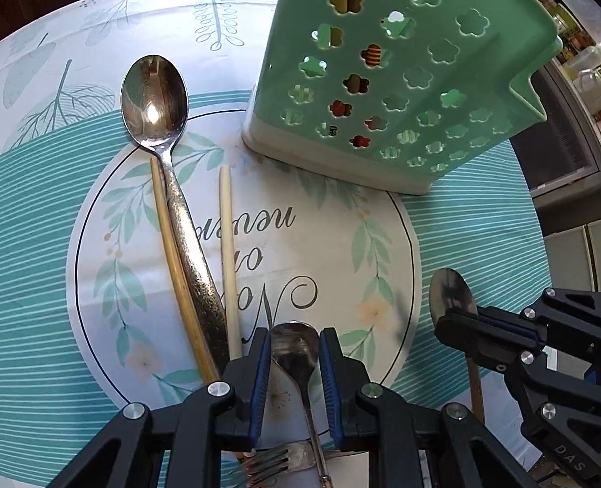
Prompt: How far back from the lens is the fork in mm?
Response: 113 mm

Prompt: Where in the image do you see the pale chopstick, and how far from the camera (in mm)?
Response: [229, 250], 136 mm

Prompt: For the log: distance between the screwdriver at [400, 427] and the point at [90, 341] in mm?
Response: I can't answer that: there isn't a screwdriver in the photo.

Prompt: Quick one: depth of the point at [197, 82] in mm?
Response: 161 mm

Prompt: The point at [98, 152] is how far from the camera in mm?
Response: 132 mm

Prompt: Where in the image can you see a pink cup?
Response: No pink cup in view, so I can't say.

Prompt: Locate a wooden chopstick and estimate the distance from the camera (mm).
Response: [176, 268], 124 mm

